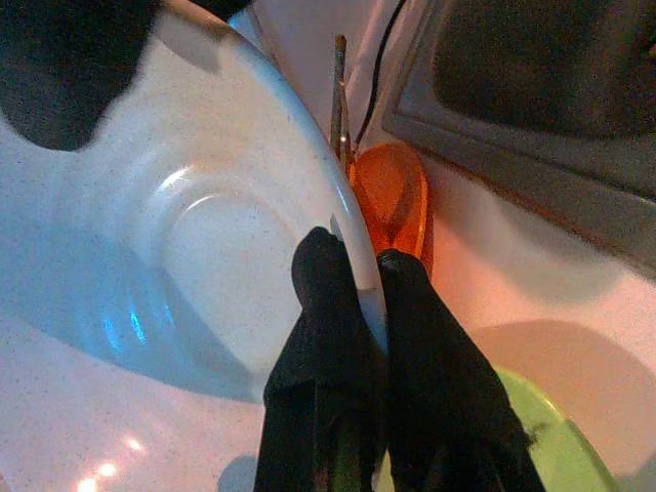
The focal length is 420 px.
Camera distance of the point at [252, 231]?
=> Approximately 130 mm.
From this vantage point, how far off is the point at [376, 286]?
=> Approximately 72 mm.
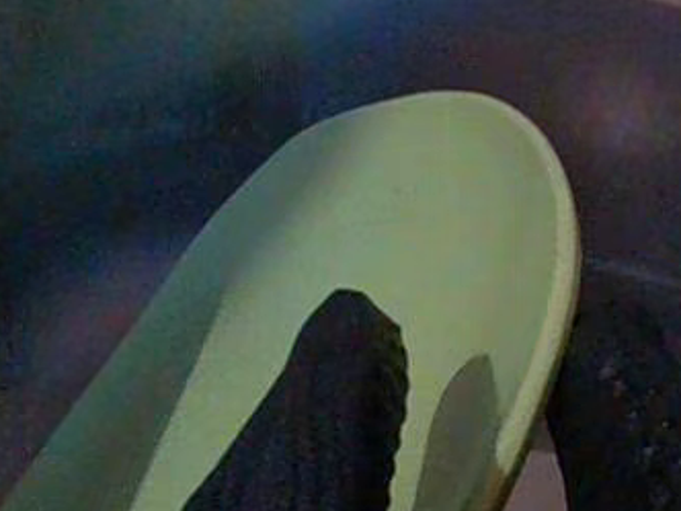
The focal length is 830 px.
Camera distance of the point at [581, 315]?
=> Approximately 92 mm.
From this vantage point, how far off is the point at [604, 349]?
=> Approximately 83 mm.
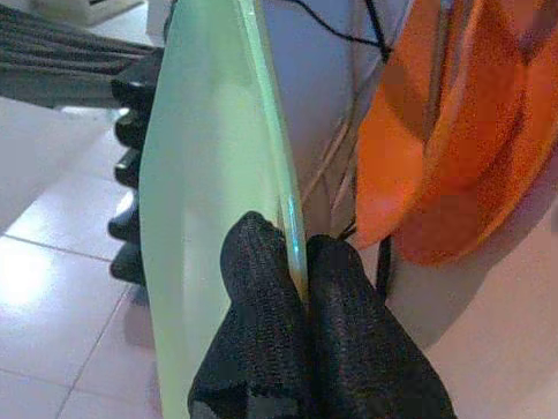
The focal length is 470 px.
Camera distance of the point at [84, 412]?
=> Approximately 632 mm.
From this vantage point, how far off is the point at [427, 117]?
=> Approximately 347 mm.
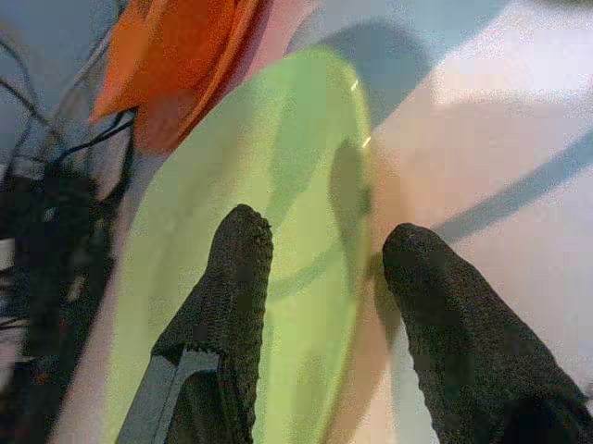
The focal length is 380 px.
Camera distance of the point at [293, 206]?
=> Approximately 161 mm.
From this vantage point, how far off is the point at [157, 235]?
=> Approximately 251 mm.
